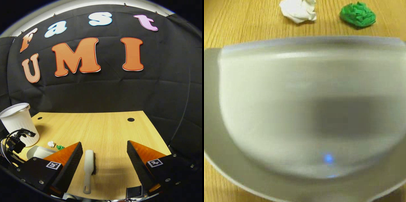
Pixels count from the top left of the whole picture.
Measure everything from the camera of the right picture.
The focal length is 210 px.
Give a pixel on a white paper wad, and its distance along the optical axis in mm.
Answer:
(298, 8), 188 mm

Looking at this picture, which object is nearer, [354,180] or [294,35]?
[354,180]

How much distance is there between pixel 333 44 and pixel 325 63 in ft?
0.07

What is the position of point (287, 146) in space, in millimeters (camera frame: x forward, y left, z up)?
(156, 14, -39)

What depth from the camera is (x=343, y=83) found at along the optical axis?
0.567 ft

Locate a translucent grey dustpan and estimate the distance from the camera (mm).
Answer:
(317,108), 166 mm

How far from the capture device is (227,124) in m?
0.16

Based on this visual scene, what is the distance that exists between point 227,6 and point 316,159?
0.722 ft

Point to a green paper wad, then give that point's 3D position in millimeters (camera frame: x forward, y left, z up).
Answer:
(356,14), at (184, -47, 97)

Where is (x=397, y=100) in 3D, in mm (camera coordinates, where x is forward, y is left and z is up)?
(166, -78, 2)

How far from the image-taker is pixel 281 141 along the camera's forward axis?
0.16 m

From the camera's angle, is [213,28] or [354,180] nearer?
[354,180]

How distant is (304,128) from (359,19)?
13.1 centimetres

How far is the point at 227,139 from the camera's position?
0.501 ft

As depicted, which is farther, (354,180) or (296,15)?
(296,15)

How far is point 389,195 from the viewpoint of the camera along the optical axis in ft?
0.46

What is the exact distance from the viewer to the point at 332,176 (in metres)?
0.14

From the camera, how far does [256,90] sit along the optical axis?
0.17m

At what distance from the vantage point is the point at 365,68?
17.7cm

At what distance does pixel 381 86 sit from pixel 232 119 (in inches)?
5.10
